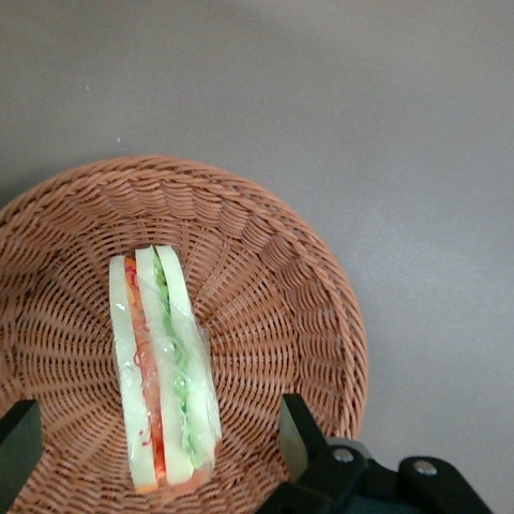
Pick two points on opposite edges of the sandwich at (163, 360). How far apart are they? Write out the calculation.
Real span ≈ 15.3 cm
Edge pixels: (150, 246), (180, 494)
Span in the image = √((180 - 150)² + (494 - 246)²) = 250 px
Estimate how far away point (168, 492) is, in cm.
21.0
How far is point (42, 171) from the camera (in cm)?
31.6
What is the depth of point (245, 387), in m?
0.321
